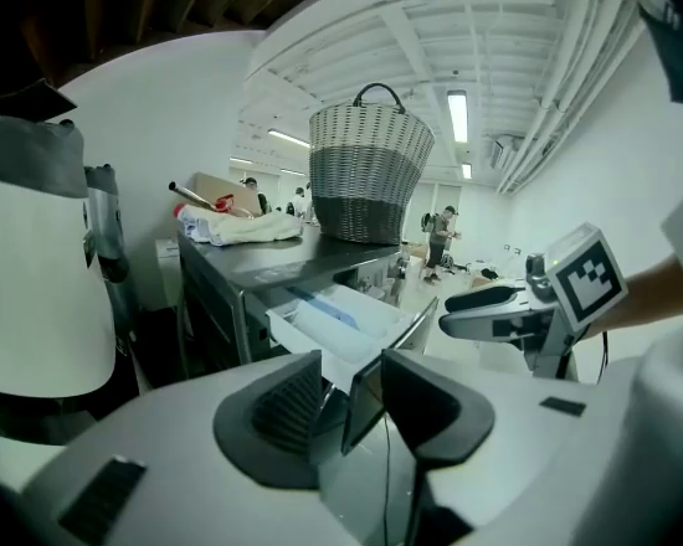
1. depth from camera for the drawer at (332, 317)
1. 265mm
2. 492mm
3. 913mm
1
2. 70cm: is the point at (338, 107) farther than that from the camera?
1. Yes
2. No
2
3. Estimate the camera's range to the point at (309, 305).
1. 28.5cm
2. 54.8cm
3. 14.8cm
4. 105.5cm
1
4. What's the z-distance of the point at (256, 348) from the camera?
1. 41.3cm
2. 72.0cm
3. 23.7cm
3
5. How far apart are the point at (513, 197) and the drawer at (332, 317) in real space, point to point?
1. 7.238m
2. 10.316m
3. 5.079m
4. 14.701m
3
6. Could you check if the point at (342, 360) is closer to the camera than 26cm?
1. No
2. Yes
2
